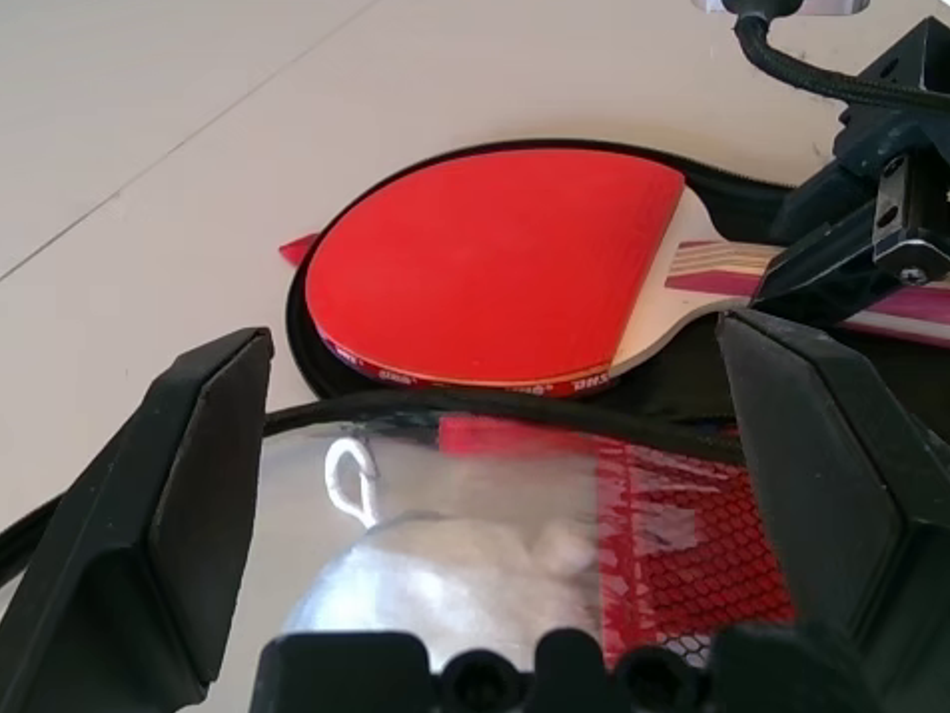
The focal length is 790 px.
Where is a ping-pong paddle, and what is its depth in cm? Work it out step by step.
Position in the image: (525, 268)
Edges: (308, 270), (763, 270)
Size in pixels = 763 - 308 = 455 px
Actual size ≈ 17.2 cm
Distance = focal length · actual size / size in pixels = 790 · 17.2 / 455 = 29.9 cm
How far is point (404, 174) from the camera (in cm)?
35.7
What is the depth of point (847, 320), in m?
0.246
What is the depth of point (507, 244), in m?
0.307
